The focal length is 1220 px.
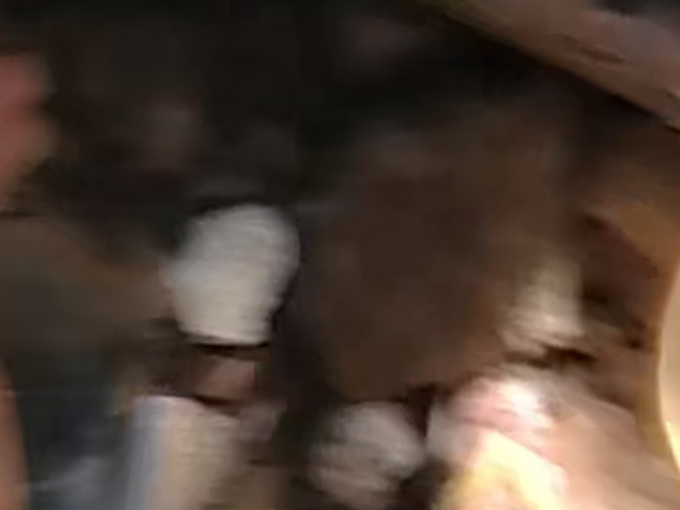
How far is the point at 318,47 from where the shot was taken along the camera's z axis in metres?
0.928

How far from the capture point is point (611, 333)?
1.024 metres

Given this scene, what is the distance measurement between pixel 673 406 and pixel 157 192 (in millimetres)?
407

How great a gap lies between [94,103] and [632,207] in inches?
16.45

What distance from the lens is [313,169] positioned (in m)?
0.964

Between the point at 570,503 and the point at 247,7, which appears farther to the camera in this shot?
the point at 570,503

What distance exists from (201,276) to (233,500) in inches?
7.77

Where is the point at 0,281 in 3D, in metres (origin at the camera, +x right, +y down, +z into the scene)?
(-0.250, 0.020, 0.884)

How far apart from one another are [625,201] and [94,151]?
1.337ft

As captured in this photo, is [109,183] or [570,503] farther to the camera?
[570,503]

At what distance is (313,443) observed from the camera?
971 mm

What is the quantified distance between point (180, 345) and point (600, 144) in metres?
0.353

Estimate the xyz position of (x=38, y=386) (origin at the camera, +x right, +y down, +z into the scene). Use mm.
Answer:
(-236, 103, 940)

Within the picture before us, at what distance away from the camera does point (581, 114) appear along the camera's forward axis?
929mm

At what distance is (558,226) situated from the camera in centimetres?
97.1

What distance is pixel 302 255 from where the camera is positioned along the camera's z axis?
3.219 ft

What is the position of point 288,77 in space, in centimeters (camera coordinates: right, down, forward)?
(-4.0, -13.7, 94.2)

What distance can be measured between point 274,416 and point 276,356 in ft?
0.161

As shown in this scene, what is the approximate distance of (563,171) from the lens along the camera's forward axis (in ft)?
3.127

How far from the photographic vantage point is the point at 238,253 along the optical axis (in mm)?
942
